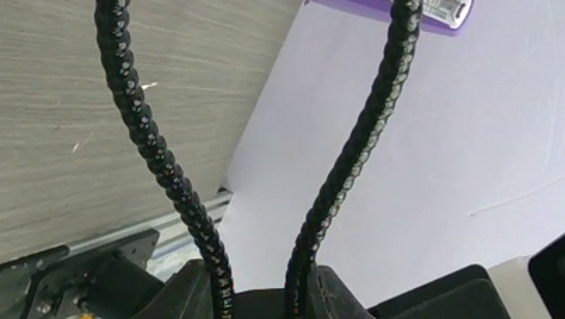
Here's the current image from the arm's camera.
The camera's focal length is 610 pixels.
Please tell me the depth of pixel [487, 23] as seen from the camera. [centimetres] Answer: Around 75.0cm.
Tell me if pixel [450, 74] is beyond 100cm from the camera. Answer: no
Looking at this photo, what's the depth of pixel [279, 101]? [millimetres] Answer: I'd say 825mm.
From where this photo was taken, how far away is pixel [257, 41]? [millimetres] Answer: The camera is 701mm from pixel [257, 41].
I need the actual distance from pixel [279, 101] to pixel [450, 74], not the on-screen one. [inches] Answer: Roughly 8.8in in a straight line.
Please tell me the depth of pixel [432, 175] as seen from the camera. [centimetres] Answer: Somewhere near 78.8cm.
